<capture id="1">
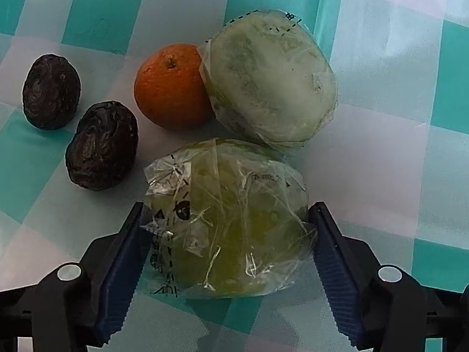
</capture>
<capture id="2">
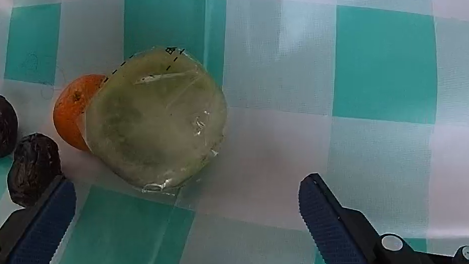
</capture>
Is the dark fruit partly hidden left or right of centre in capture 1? left
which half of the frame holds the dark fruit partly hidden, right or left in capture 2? left
